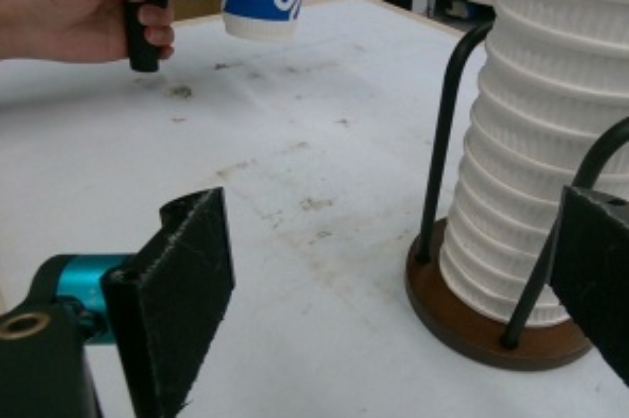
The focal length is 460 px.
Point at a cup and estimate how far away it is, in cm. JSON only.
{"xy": [262, 26], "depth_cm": 35.4}
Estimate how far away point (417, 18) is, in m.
0.613
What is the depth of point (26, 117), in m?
0.373
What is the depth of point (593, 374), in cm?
21.4
